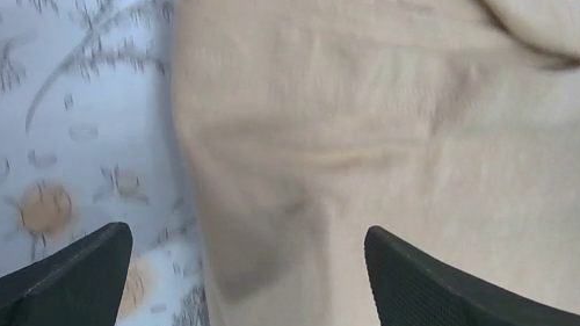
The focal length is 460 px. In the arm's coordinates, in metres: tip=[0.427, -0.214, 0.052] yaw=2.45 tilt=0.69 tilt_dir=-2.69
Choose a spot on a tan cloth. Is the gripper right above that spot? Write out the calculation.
Tan cloth: pixel (341, 109)
Where the gripper would land: (231, 220)
Gap right in the picture ≈ 0.045 m
Gap up in the picture ≈ 0.038 m
Picture right, in the arm's axes = (cos(yaw), sin(yaw)) = (cos(2.45), sin(2.45)) = (-0.770, 0.638)
Picture up, in the arm's axes = (-sin(yaw), cos(yaw)) = (-0.638, -0.770)
Move = gap right × picture right + gap up × picture up = 0.045 × (-0.770, 0.638) + 0.038 × (-0.638, -0.770) = (-0.059, -0.001) m
Target = tip + move = (0.427, -0.214) + (-0.059, -0.001) = (0.368, -0.215) m
Distance to move = √((-0.059)² + (-0.001)²) = 0.059 m
Lined up (within 0.02 m)? 0.059 ≥ 0.02, so no
